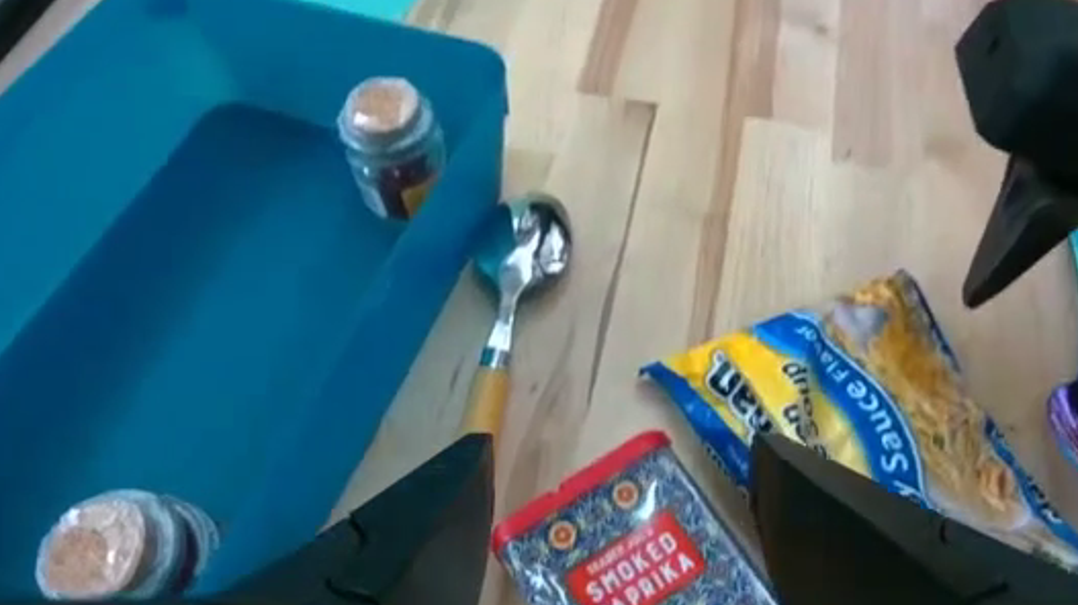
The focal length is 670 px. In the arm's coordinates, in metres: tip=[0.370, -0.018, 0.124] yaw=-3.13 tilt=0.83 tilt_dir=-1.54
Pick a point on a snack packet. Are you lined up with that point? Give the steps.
Snack packet: at (639, 583)
Spot straight below the gripper: (608, 559)
Offset right in the picture: about 0.009 m
Offset up in the picture: about -0.007 m
Picture right, in the arm's axes = (cos(yaw), sin(yaw)) = (cos(-3.13), sin(-3.13)) = (-1.000, -0.012)
Picture up, in the arm's axes = (-sin(yaw), cos(yaw)) = (0.012, -1.000)
Move = offset right * picture right + offset up * picture up = 0.009 * (-1.000, -0.012) + (-0.007) * (0.012, -1.000) = (-0.009, 0.007) m
Target = tip + move = (0.370, -0.018) + (-0.009, 0.007) = (0.361, -0.011) m
Distance to move = sqrt((-0.009)^2 + 0.007^2) = 0.011 m
Lined up (within 0.02 m)? 0.011 < 0.02, so yes
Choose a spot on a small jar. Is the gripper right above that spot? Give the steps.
Small jar: at (389, 131)
Spot straight below the gripper: (608, 559)
Offset right in the picture: about -0.080 m
Offset up in the picture: about 0.157 m
Picture right, in the arm's axes = (cos(yaw), sin(yaw)) = (cos(-3.13), sin(-3.13)) = (-1.000, -0.012)
Picture up, in the arm's axes = (-sin(yaw), cos(yaw)) = (0.012, -1.000)
Move = offset right * picture right + offset up * picture up = -0.080 * (-1.000, -0.012) + 0.157 * (0.012, -1.000) = (0.082, -0.156) m
Target = tip + move = (0.370, -0.018) + (0.082, -0.156) = (0.452, -0.174) m
Distance to move = sqrt(0.082^2 + (-0.156)^2) = 0.176 m
Lined up (within 0.02 m)? 0.176 >= 0.02, so no
